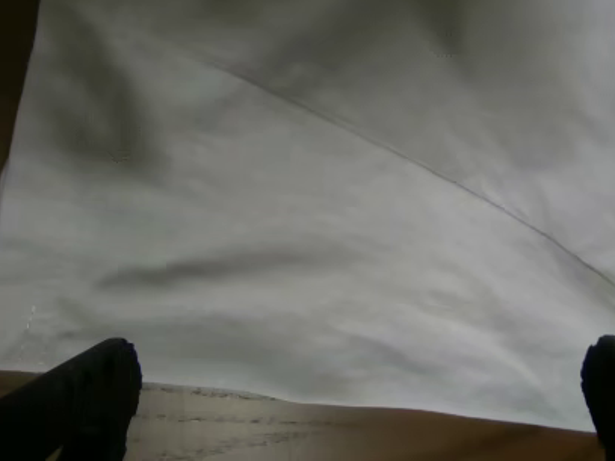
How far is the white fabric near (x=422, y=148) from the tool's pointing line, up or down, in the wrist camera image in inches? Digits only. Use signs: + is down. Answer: -0.6
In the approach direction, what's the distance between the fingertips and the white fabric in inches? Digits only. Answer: 3.0
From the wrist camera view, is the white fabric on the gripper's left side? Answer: No
